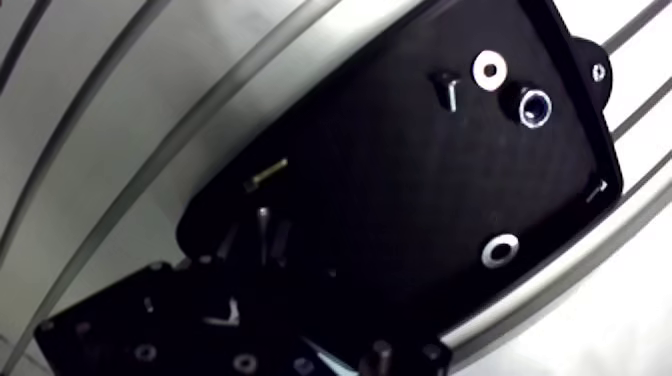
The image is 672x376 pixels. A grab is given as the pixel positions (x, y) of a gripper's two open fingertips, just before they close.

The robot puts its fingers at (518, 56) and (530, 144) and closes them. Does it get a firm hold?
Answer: Yes

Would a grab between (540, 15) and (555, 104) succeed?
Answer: No

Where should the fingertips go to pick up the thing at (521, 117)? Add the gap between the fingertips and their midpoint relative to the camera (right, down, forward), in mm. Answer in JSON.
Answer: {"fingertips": [[504, 141], [541, 63]], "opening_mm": 42, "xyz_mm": [88, -44, 157]}

